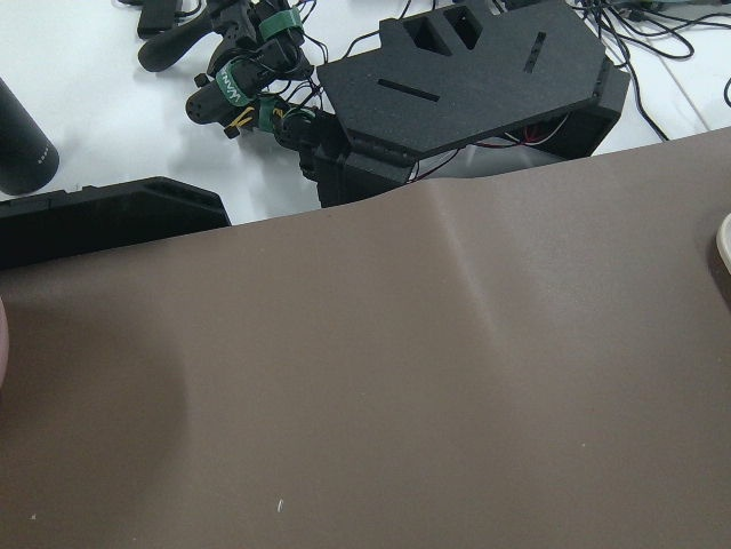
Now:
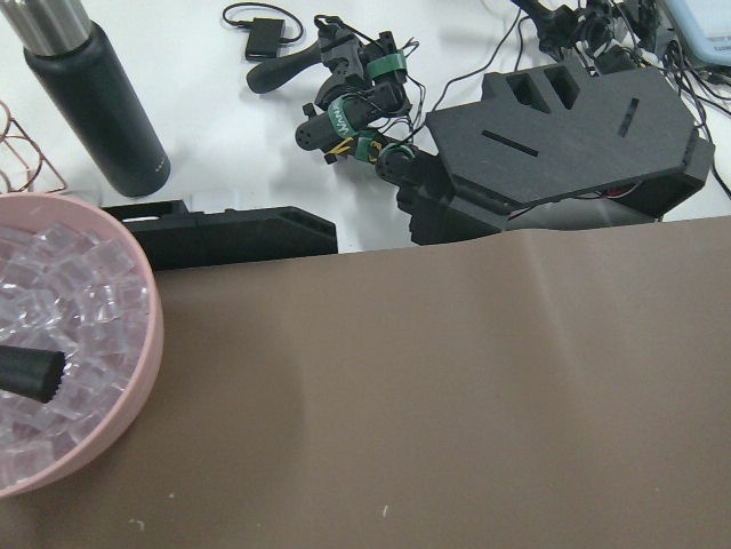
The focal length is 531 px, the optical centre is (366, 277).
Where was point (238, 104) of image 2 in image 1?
[133, 86]
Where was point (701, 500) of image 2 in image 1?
[634, 454]
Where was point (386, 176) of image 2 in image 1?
[286, 142]
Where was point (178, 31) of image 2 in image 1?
[66, 16]
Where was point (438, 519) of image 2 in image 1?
[341, 507]
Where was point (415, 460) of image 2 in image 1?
[314, 444]
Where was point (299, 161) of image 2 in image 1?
[200, 139]
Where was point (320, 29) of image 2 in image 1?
out of view
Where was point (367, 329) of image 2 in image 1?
[258, 306]
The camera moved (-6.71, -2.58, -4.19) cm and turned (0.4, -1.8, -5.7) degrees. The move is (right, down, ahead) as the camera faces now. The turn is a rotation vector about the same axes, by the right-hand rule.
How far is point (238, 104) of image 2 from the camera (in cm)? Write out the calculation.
In image 1: (133, 86)
Lens distortion: small
With the camera's turn undone = (133, 86) rotated by (-0.4, 1.8, 5.7) degrees = (173, 72)
Shift in x = 173 − 238 = -65 px
Pixels from centre = 173 − 366 = -193 px
Depth = (focal length × move right − pixels from centre × move ahead) ÷ shift = (531 × (-6.71) − (-193) × (-4.19)) ÷ (-65) = (-3563.01 − 808.67) ÷ (-65) = -4371.68 ÷ (-65) = 67.3 cm
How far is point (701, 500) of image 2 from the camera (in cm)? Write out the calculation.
In image 1: (634, 454)
Lens distortion: small
With the camera's turn undone = (634, 454) rotated by (-0.4, 1.8, 5.7) degrees = (636, 488)
Shift in x = 636 − 701 = -65 px
Pixels from centre = 636 − 366 = 270 px
Depth = (focal length × move right − pixels from centre × move ahead) ÷ shift = (531 × (-6.71) − 270 × (-4.19)) ÷ (-65) = (-3563.01 − (-1131.3)) ÷ (-65) = -2431.71 ÷ (-65) = 37.4 cm
